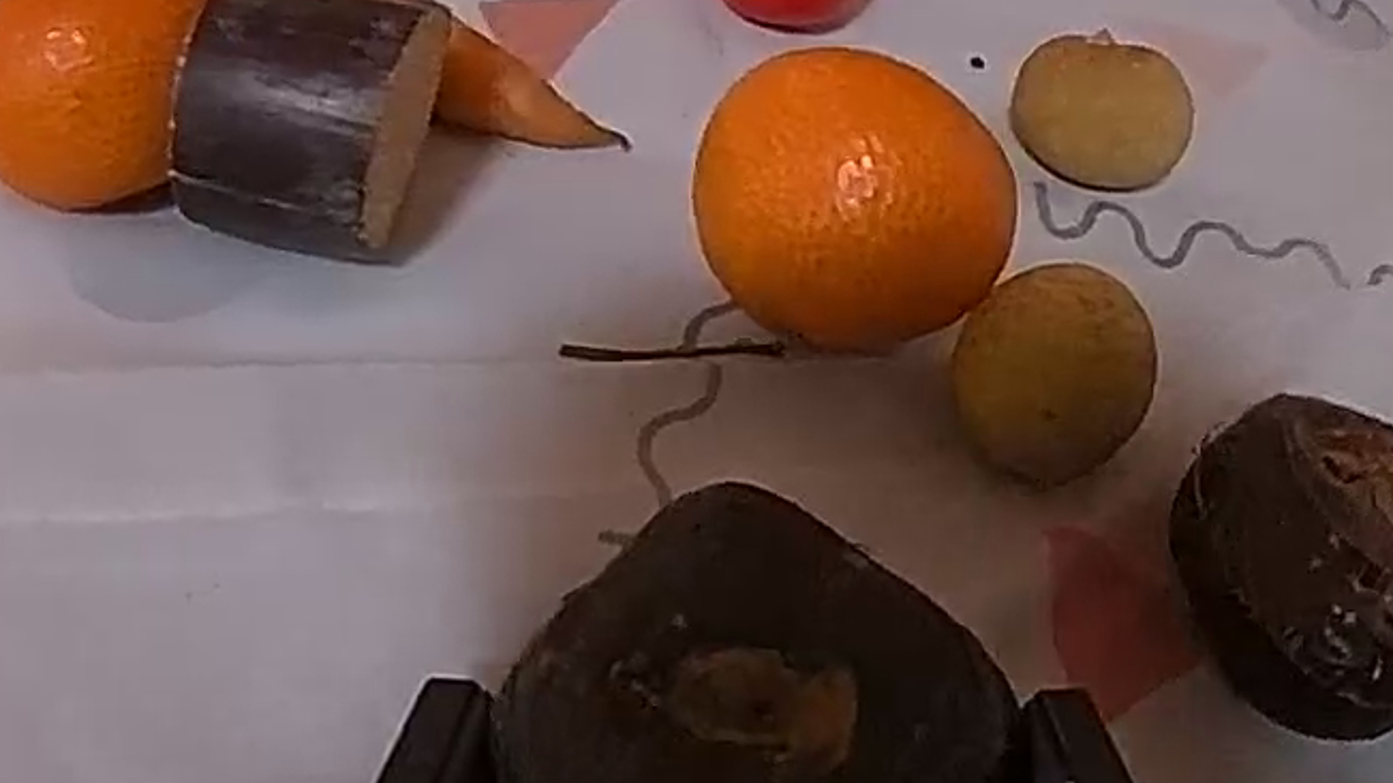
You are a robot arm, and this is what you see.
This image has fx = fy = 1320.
I need the width of the pale tan round fruit at column 1051, row 362. Reply in plain English.
The physical width of the pale tan round fruit at column 1051, row 362 comes out to 0.026 m.
Find the distance between the big dark avocado at column 754, row 749 and the carrot at column 493, row 93. Reply in plain English.
The 3D distance between the big dark avocado at column 754, row 749 and the carrot at column 493, row 93 comes to 0.117 m.
How far away does the pale tan round fruit at column 1051, row 362 sit from the point where this was shot? Reply in plain English.
Seen from the camera, the pale tan round fruit at column 1051, row 362 lies at a depth of 0.152 m.
How far away does the carrot sit from the point where this was shot? Reply in plain English.
The range from the camera to the carrot is 0.185 m.
